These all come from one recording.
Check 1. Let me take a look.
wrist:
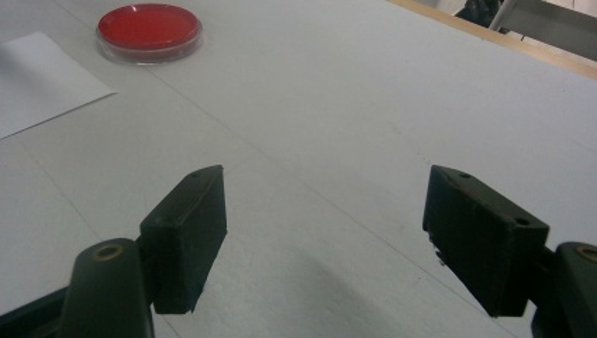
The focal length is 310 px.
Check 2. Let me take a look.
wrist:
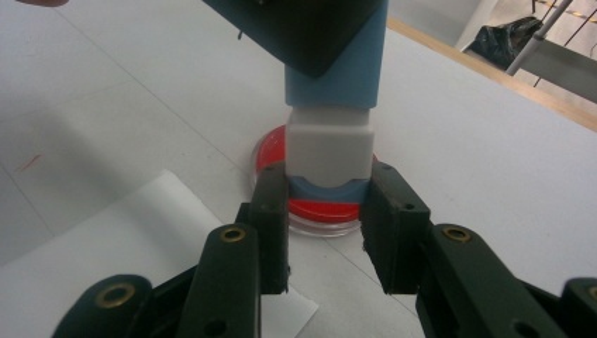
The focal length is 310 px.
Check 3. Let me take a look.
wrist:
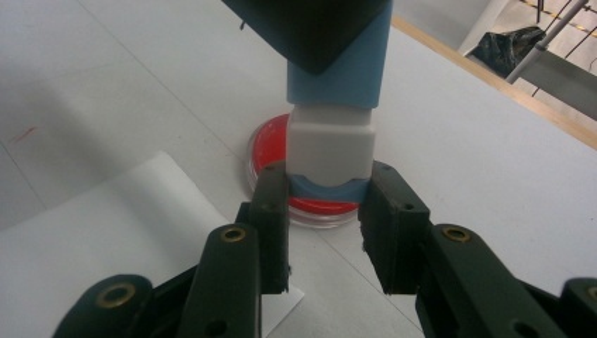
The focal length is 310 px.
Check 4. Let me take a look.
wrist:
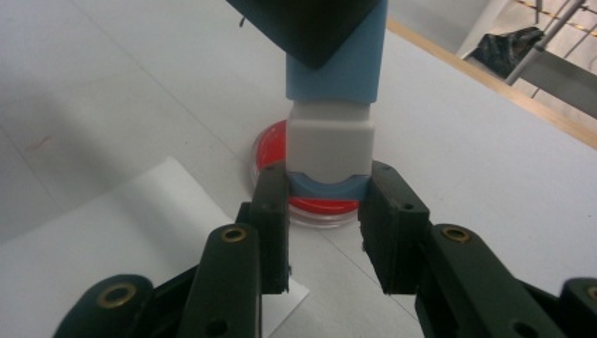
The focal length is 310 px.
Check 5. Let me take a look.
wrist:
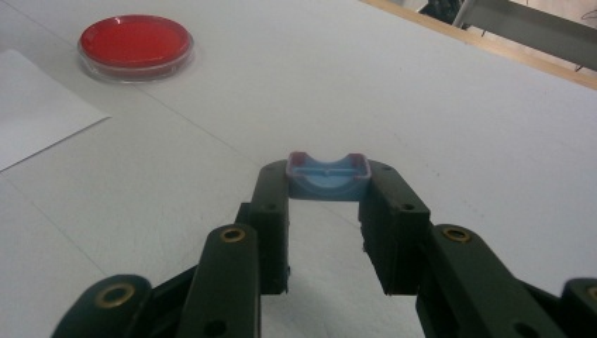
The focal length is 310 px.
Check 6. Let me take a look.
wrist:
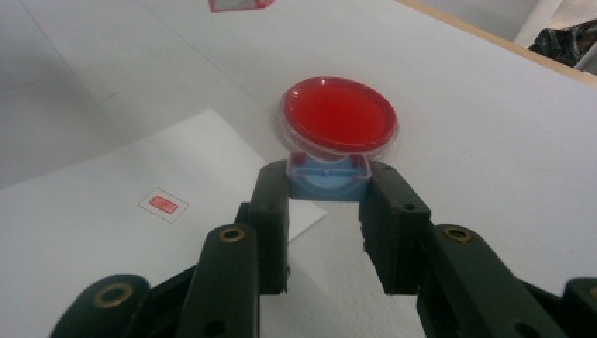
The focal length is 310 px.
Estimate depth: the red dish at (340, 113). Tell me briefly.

Roughly 7.9 inches.

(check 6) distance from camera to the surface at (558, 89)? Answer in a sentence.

The surface at (558, 89) sits about 11.6 inches away.

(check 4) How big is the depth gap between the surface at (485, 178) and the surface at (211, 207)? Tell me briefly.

by 2.9 inches

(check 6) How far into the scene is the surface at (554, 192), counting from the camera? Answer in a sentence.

Its depth is about 7.6 inches.

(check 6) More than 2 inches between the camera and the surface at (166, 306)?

yes

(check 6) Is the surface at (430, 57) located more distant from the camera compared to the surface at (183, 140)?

yes

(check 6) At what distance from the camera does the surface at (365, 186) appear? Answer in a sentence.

It's roughly 3.4 inches from the lens.

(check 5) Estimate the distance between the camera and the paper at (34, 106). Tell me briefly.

Close to 7.4 inches.

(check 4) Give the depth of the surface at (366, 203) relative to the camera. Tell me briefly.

Somewhere near 3.7 inches.

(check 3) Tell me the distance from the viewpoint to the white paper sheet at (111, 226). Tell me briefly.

About 5.4 inches from the camera.

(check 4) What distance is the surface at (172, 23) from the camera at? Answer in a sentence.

The depth is 10.9 inches.

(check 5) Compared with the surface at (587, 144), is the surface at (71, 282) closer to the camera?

yes

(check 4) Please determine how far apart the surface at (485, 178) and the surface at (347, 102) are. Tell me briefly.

Just about 7.9 inches.

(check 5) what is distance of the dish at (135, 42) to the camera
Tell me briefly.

Maybe 8.9 inches.

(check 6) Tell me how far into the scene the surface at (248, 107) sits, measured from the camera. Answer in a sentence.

I'd estimate 8.4 inches.

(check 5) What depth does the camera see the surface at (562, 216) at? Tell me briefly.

Around 7.3 inches.

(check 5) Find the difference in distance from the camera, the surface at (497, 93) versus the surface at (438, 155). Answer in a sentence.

The gap is 2.7 inches.

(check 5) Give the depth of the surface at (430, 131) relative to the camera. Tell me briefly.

Somewhere near 8.9 inches.

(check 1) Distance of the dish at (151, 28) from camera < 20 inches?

yes

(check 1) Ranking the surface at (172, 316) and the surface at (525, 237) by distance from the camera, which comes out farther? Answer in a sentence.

That would be the surface at (172, 316).

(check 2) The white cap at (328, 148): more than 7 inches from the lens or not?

no

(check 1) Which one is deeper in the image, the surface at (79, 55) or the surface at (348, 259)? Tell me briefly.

The surface at (79, 55), I'd say.

